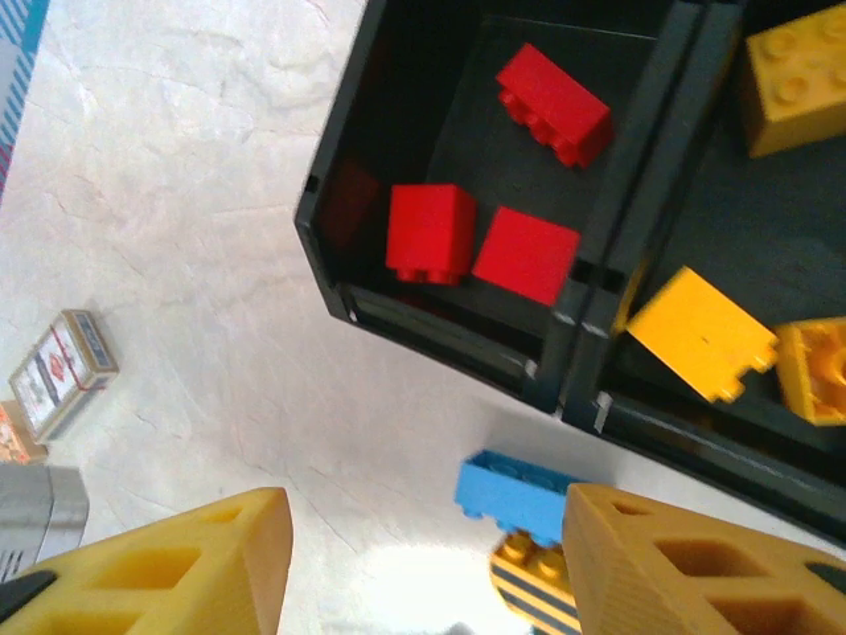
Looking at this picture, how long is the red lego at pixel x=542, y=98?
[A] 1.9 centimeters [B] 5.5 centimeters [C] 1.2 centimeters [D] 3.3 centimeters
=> [B] 5.5 centimeters
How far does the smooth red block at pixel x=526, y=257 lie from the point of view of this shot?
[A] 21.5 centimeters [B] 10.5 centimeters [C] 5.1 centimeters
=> [A] 21.5 centimeters
